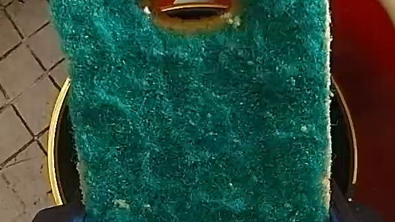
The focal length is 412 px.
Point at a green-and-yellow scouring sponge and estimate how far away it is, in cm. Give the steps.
Pixel: (202, 128)
Endpoints: (76, 149), (330, 124)
Size in the image = √((330 - 76)² + (149 - 124)²) = 255 px
True size ≈ 5.7 cm
Distance = focal length · true size / size in the image = 412 · 5.7 / 255 = 9.2 cm
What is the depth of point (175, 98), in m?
0.088
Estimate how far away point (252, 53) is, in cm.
8.7
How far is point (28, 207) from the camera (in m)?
0.716
